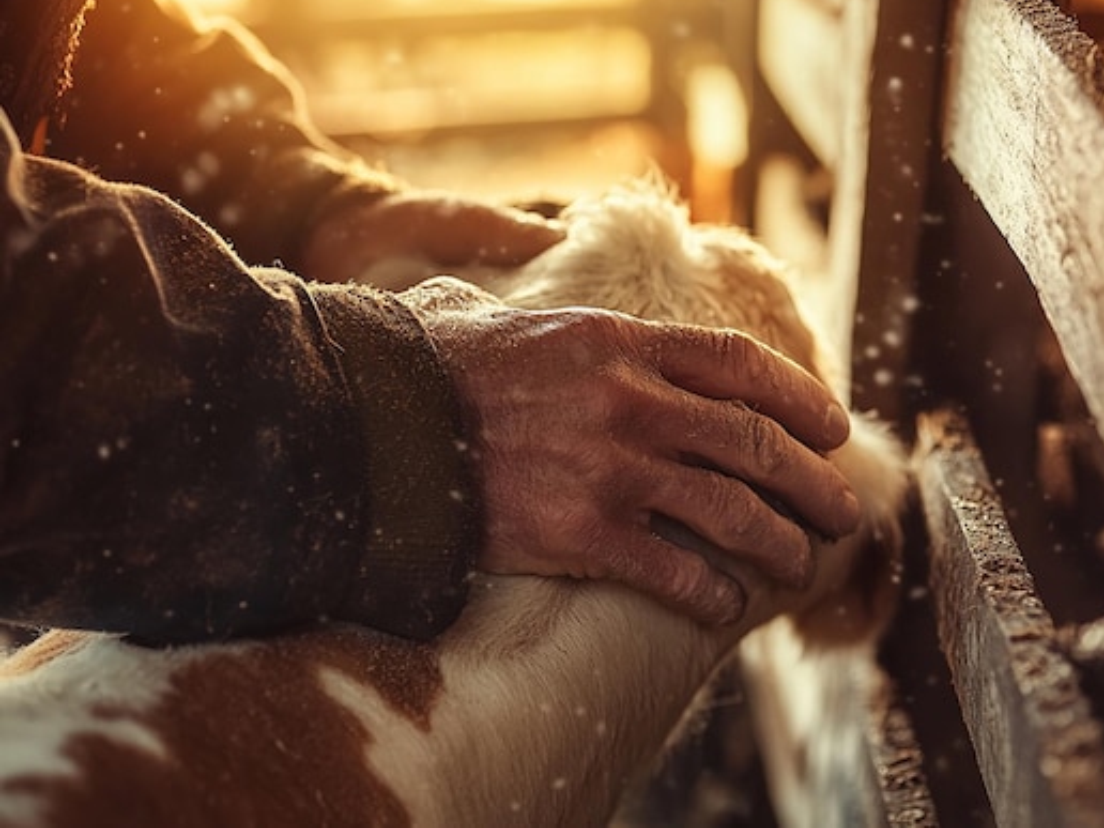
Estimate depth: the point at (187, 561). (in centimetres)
79.3
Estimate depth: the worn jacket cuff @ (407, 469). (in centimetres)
82.9
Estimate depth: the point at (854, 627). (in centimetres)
105.7
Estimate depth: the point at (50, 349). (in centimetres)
76.2
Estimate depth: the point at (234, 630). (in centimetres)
81.7
